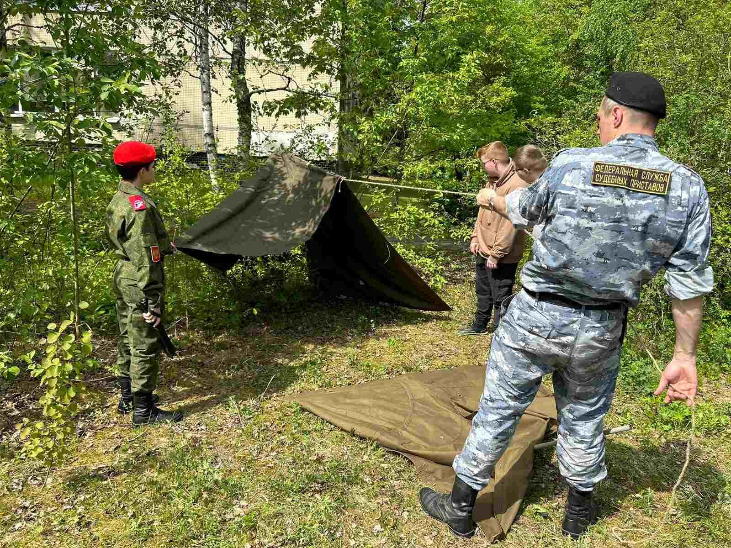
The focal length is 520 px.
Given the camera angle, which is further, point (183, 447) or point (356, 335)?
point (356, 335)

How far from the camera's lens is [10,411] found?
11.3 ft

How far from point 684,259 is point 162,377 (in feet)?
11.5

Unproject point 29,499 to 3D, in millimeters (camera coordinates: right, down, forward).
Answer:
(-1726, 1157, 2662)

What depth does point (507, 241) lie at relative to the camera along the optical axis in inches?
178

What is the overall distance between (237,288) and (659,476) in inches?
154

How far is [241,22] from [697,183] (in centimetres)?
662

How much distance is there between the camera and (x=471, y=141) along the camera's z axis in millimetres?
8555

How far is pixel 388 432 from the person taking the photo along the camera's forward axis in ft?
10.4

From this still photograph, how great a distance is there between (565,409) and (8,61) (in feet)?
10.6

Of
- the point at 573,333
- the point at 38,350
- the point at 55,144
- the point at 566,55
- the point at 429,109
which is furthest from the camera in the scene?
the point at 566,55

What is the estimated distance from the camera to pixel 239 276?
5.37m

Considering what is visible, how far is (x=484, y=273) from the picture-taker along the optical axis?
500cm

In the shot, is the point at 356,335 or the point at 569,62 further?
the point at 569,62

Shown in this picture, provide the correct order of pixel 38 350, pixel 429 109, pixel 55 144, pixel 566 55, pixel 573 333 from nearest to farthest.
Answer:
pixel 573 333 < pixel 55 144 < pixel 38 350 < pixel 429 109 < pixel 566 55

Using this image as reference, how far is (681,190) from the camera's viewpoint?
193 cm

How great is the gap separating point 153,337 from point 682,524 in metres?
3.09

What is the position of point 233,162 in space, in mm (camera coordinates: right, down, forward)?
(-1730, -1467, 6812)

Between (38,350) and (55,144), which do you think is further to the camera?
(38,350)

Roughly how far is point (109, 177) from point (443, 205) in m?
6.43

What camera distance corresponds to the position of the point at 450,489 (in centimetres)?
275

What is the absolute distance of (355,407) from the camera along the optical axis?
3432mm

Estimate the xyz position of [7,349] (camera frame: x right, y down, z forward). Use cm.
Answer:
(-244, 52, 354)
